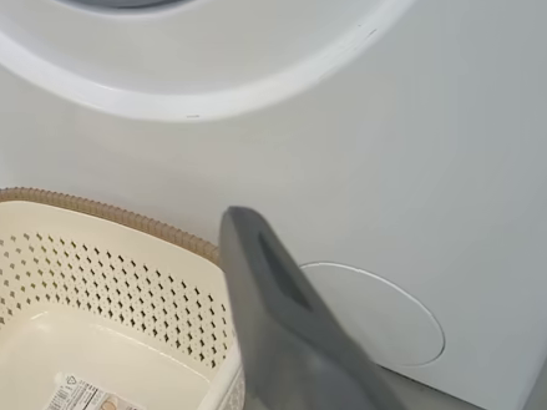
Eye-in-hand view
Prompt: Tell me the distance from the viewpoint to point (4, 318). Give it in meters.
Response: That's 0.536 meters.

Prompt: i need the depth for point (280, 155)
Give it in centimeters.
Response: The camera is 37.4 centimeters from point (280, 155).

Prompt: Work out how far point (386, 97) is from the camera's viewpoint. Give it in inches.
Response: The camera is 12.4 inches from point (386, 97).

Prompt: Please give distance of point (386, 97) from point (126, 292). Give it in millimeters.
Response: They're about 289 millimeters apart.

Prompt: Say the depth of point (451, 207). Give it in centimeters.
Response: It's roughly 34.8 centimeters from the lens.

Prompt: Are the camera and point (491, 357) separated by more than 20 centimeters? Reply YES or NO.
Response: YES

